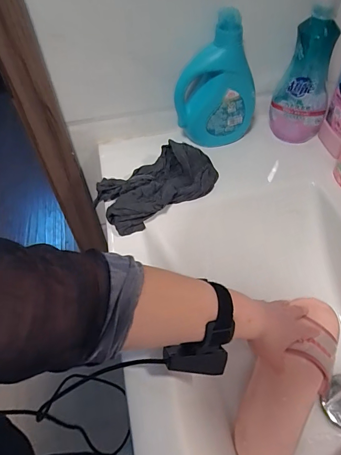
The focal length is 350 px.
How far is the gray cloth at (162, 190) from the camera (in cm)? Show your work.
Endpoints: (105, 216), (208, 156)
True size ≈ 19.9 cm
Size in the image = √((208 - 105)² + (216 - 156)²) = 119 px
Distance = focal length · true size / size in the image = 350 · 19.9 / 119 = 58.5 cm
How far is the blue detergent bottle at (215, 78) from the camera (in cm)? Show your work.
Endpoints: (219, 11), (243, 135)
True size ≈ 22.0 cm
Size in the image = √((243 - 219)² + (135 - 11)²) = 126 px
Distance = focal length · true size / size in the image = 350 · 22.0 / 126 = 61.1 cm
